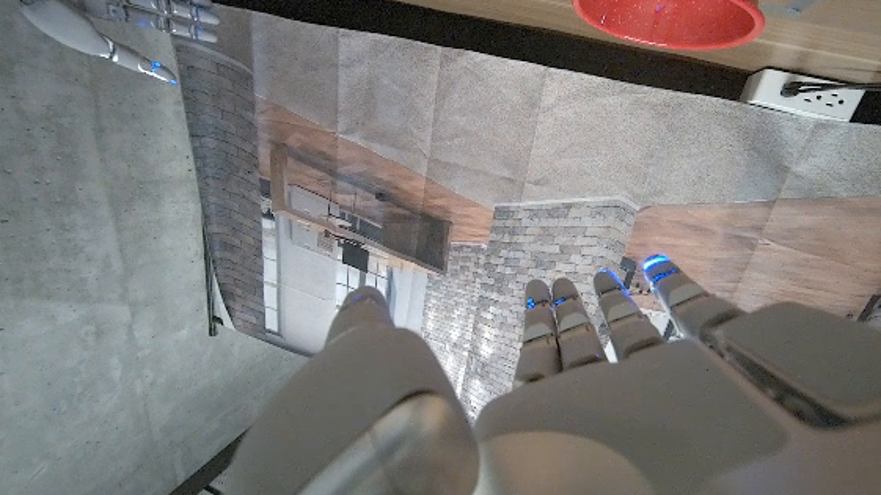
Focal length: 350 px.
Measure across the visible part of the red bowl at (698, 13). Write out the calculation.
Physical size: about 15.6 cm
Opposite edges: (578, 13), (760, 13)
Size in the image = 760 - 578 = 182 px
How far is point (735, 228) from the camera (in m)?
0.626
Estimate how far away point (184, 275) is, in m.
1.089
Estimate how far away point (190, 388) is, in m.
1.216
